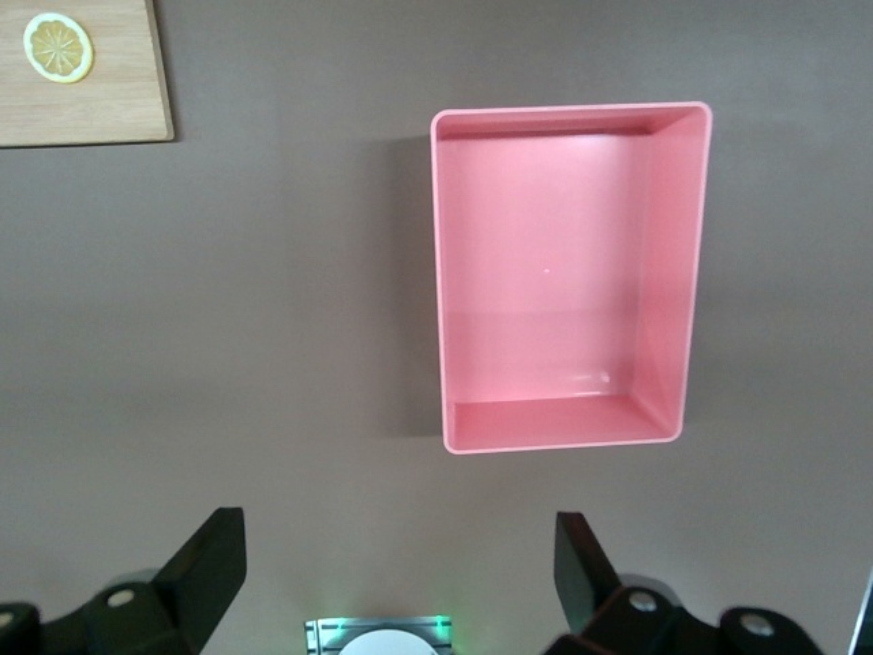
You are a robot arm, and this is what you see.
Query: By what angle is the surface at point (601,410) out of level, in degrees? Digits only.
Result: 88
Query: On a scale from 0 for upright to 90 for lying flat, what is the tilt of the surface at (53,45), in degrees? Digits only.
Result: 89
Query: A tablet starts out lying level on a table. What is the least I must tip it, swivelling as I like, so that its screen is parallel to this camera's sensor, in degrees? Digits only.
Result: 16
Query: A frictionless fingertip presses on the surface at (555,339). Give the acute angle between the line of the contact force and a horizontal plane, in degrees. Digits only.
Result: 90
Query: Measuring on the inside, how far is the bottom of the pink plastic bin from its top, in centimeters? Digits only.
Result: 9.5
